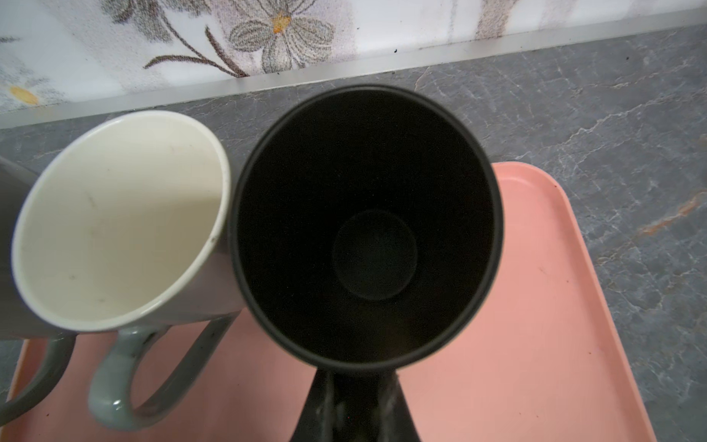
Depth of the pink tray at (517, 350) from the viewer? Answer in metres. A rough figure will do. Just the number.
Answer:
0.16
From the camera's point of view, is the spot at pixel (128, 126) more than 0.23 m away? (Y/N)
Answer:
N
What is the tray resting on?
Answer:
A grey marbled countertop
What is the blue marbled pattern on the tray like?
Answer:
The tray has no blue marbled pattern; it is plain pink.
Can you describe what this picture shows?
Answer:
A dark, round, cup-shaped object is seen from above beside grey mugs with a pale interior visible, over a pink tray on a grey marbled counter with a floral wall panel behind.
